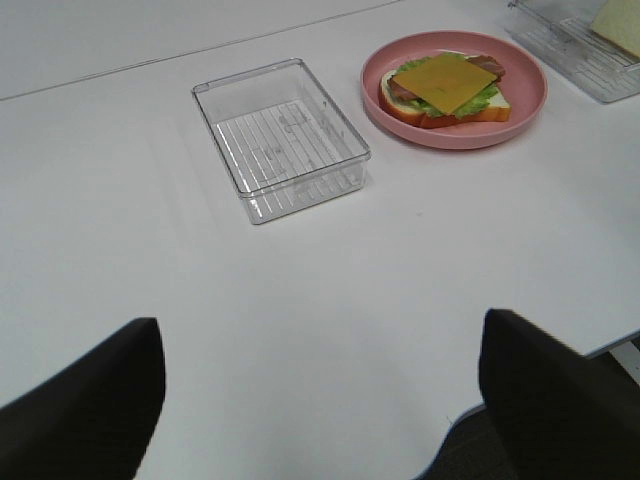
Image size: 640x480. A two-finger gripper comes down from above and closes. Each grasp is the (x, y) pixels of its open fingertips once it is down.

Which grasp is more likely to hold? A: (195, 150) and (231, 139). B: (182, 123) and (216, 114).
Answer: A

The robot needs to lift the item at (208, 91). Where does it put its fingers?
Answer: [[201, 155], [231, 148]]

